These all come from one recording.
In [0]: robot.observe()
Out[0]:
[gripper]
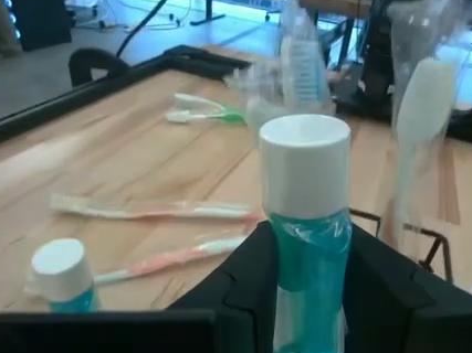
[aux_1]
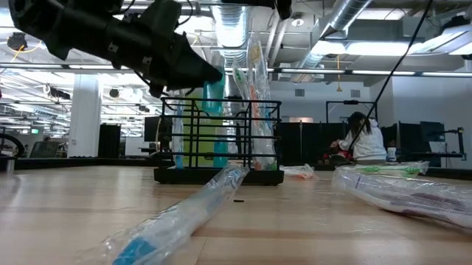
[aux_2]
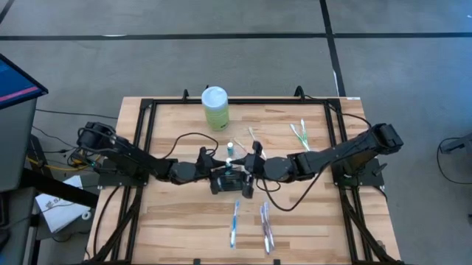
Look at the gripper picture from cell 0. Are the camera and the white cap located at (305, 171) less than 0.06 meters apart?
No

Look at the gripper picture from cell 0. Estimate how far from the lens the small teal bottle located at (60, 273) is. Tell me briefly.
About 0.168 meters from the camera.

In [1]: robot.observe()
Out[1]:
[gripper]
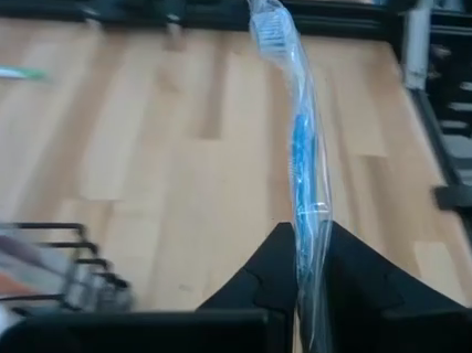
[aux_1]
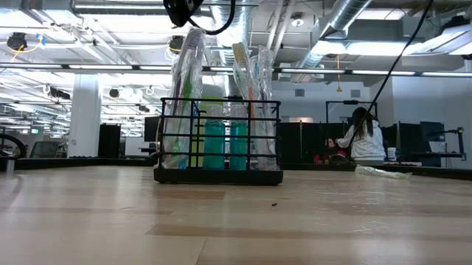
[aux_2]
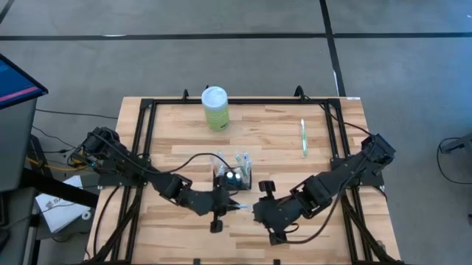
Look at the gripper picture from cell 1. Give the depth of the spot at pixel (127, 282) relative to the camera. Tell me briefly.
About 0.266 meters from the camera.

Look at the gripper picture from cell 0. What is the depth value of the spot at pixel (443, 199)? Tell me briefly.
Roughly 0.372 meters.

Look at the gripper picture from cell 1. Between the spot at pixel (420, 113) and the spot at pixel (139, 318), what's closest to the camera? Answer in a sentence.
The spot at pixel (139, 318) is nearer the lens.

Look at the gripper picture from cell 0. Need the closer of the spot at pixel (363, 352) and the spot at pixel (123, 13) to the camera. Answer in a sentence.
The nearer one is the spot at pixel (363, 352).

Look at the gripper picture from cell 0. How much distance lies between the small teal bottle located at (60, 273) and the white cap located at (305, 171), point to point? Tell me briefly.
Approximately 0.134 meters.

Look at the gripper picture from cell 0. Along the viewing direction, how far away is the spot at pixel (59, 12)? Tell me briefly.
Depth: 3.302 meters.

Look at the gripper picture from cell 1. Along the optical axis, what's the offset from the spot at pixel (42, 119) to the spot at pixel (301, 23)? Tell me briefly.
Something like 0.100 meters.

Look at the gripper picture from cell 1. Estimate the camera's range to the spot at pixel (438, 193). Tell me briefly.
Close to 0.328 meters.

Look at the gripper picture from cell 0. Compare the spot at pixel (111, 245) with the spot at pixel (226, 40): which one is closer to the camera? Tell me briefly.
Closer: the spot at pixel (111, 245)

